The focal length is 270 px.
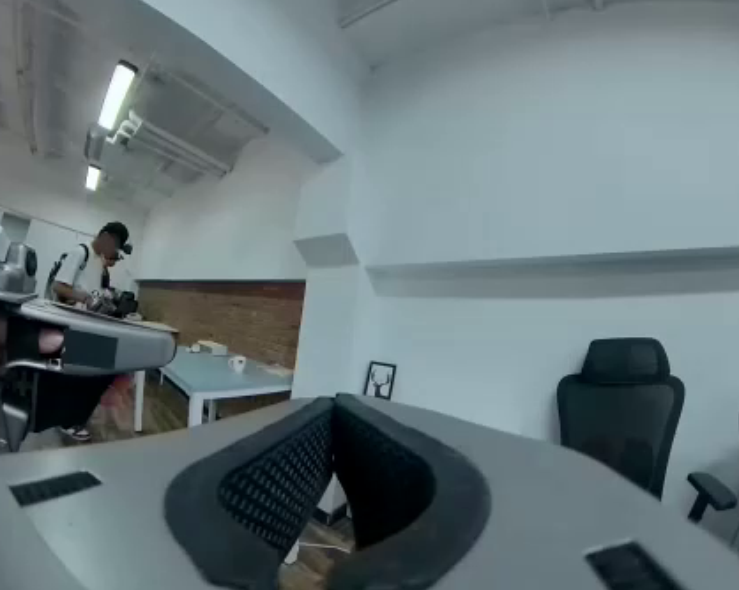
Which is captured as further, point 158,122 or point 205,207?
point 205,207

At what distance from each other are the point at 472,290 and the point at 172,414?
2692 millimetres

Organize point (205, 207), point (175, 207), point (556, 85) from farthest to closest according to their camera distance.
point (175, 207) → point (205, 207) → point (556, 85)

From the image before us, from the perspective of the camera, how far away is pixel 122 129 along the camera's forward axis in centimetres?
166.4

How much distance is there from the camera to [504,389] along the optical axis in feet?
3.627

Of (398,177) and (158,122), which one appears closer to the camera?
(398,177)

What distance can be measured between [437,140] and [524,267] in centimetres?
78.2

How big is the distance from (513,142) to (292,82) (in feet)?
3.647

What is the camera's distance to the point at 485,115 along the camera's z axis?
114.1 centimetres

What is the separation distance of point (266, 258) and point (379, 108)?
1.354 m

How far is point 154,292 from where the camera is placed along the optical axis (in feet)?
11.653

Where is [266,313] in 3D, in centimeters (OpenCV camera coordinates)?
(-80.9, 15.7, 200.7)

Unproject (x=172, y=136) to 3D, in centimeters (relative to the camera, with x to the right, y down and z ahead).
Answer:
(-195.5, -155.2, 195.6)

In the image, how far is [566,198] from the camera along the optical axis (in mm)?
928

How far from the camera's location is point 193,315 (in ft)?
8.697

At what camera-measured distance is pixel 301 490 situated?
8.7cm

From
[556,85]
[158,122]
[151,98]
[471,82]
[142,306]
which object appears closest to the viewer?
[556,85]

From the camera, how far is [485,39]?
116.3cm

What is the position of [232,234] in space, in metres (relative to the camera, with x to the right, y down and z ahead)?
(-1.289, -0.560, 2.266)

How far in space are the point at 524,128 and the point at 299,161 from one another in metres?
1.616

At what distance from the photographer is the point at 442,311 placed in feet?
4.289

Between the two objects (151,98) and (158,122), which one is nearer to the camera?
(151,98)

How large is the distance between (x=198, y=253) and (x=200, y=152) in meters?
1.123
